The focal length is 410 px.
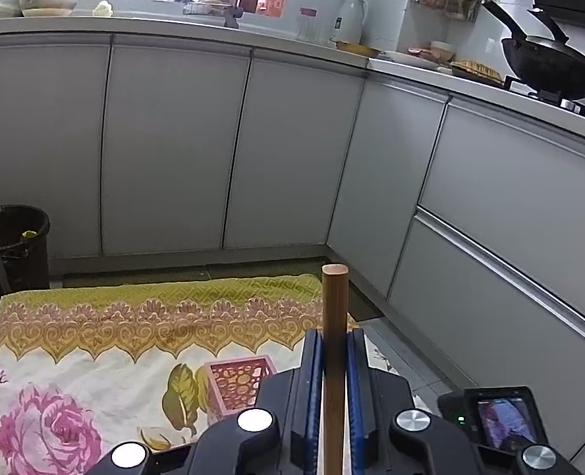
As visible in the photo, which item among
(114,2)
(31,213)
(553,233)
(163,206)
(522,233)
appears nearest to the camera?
(553,233)

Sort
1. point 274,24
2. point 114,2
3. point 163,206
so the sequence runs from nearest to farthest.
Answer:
1. point 163,206
2. point 114,2
3. point 274,24

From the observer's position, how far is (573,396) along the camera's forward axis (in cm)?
66.2

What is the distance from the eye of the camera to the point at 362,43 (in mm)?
1648

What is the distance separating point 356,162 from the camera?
4.408ft

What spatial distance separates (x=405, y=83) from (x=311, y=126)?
33.3 centimetres

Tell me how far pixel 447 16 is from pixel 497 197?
1112 mm

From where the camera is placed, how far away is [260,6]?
1529 millimetres

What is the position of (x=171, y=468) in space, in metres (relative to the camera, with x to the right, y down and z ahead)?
(-0.026, 0.046, 0.070)

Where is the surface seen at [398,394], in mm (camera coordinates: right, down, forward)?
(25, 37, 89)

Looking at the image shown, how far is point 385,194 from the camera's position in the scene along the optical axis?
3.993ft

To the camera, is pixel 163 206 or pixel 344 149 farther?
pixel 344 149

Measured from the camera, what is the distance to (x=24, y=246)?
0.77m

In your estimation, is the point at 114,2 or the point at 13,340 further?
the point at 114,2

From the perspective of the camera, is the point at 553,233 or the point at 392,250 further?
the point at 392,250

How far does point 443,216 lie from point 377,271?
330mm

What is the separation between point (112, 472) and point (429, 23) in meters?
1.84

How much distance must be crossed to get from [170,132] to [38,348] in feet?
2.46

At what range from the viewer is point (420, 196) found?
1.08 metres

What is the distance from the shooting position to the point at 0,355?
0.45m

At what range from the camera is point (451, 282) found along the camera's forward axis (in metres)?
0.99

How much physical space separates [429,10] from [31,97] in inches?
59.80

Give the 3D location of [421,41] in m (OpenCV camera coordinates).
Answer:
(0.535, -0.844, 1.535)
